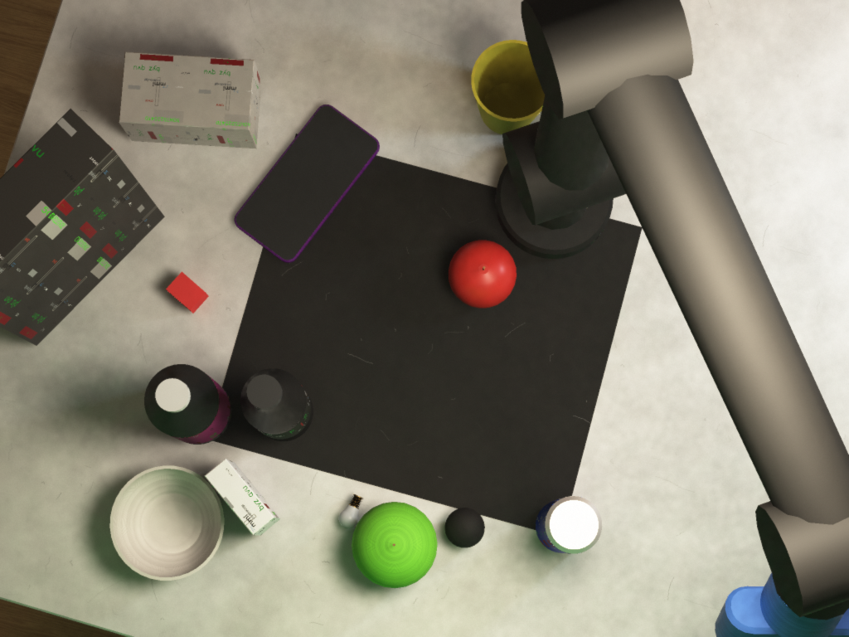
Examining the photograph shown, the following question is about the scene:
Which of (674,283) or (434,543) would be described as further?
(434,543)

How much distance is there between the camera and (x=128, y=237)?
1.707 meters

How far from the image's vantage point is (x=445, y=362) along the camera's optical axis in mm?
1739

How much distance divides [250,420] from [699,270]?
1.689ft

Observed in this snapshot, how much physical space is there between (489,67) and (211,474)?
1.600 feet

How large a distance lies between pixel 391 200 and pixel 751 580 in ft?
1.732

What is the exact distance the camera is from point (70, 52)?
1.779m

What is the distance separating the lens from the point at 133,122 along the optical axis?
66.41 inches

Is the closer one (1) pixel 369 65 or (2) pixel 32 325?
(2) pixel 32 325

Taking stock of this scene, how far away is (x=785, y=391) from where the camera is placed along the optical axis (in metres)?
1.261

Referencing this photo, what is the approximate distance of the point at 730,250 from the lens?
1.237 metres

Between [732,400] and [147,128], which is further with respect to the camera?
[147,128]

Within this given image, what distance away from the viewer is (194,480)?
5.569 feet

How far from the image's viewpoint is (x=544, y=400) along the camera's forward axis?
1.734 m

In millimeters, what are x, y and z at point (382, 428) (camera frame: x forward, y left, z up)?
(1729, 42, -111)

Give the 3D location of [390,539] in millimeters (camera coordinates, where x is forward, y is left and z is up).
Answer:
(1639, 33, -211)

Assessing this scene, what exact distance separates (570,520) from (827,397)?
330 millimetres

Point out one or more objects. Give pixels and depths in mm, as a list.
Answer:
- block (187, 292): 1722 mm
- can (569, 525): 1585 mm
